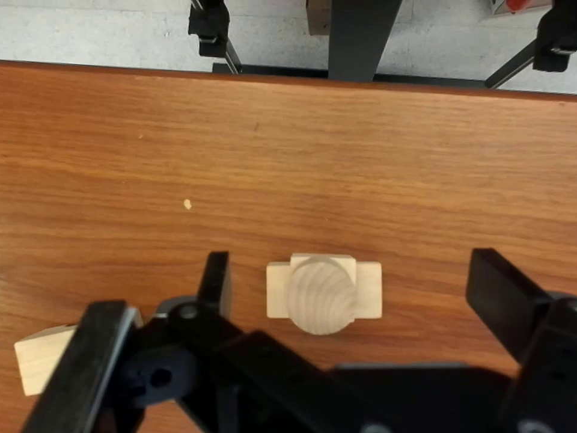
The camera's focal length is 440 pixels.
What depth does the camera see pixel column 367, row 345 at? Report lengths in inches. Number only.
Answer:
10.7
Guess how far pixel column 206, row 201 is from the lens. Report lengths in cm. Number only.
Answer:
27.1
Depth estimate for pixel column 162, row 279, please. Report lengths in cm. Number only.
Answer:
27.6
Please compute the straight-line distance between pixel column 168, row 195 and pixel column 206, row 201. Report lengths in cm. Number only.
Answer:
2.4
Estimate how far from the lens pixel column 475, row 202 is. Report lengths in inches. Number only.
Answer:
10.2
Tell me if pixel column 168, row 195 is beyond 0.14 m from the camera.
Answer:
Yes.
